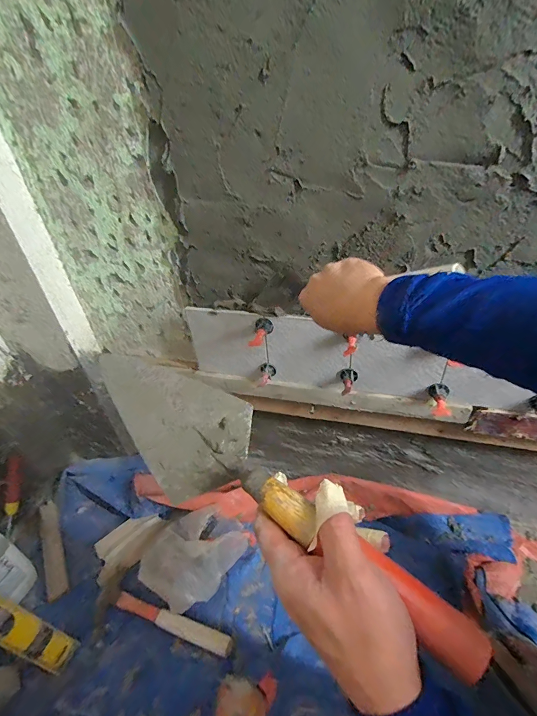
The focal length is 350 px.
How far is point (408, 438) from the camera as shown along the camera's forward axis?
734mm

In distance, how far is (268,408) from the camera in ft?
2.491

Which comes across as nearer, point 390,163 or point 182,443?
point 182,443

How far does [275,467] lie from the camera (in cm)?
93.7

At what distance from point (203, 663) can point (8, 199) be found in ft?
2.913

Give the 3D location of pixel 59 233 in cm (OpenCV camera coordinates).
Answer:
(-38.1, -22.8, 64.3)

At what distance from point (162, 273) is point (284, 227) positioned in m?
0.251

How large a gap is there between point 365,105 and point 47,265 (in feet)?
1.940

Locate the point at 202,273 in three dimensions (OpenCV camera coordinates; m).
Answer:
(-0.112, -0.145, 0.602)

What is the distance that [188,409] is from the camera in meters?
0.330

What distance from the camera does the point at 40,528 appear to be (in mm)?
888

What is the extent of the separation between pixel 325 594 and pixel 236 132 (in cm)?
50.3

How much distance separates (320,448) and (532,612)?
504mm

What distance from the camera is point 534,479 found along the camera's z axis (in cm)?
72.2

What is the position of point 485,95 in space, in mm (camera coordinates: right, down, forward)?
(230, -278, 372)

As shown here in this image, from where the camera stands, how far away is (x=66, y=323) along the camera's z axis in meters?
0.713

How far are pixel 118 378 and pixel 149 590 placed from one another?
652mm

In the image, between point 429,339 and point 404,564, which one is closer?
point 429,339

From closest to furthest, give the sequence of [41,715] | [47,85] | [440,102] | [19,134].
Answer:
1. [440,102]
2. [47,85]
3. [19,134]
4. [41,715]

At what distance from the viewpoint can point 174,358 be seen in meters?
0.773

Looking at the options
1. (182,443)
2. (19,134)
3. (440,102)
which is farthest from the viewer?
(19,134)

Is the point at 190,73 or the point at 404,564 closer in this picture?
the point at 190,73

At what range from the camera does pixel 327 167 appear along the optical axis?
0.453 metres
